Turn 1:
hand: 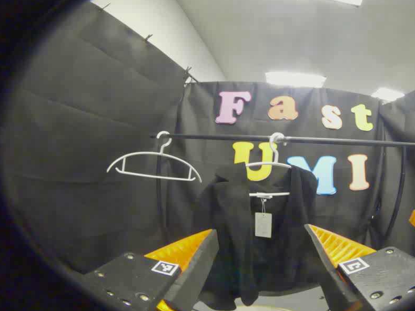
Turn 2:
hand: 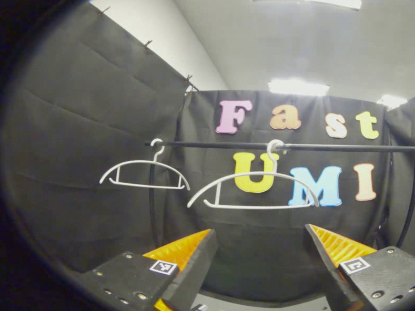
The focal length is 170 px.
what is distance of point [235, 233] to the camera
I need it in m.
1.084 meters from the camera.
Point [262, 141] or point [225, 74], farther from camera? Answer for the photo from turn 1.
Point [225, 74], it's more distant.
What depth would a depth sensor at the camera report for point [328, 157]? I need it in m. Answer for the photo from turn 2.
About 0.937 meters.
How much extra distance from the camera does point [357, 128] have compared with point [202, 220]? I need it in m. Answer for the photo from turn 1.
0.381 meters more distance.
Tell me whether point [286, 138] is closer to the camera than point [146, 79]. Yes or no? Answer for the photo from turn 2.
Yes.
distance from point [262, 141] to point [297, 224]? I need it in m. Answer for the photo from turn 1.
Somewhere around 0.318 meters.
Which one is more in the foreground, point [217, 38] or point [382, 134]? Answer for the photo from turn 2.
Should be point [382, 134].
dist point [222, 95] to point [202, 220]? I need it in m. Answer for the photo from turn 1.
I'd say 1.454 meters.
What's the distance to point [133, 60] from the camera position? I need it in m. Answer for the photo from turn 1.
Point [133, 60] sits about 1.062 meters away.
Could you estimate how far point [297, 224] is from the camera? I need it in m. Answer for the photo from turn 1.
Approximately 0.414 meters.
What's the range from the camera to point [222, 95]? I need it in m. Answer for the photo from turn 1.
It's roughly 1.556 meters from the lens.
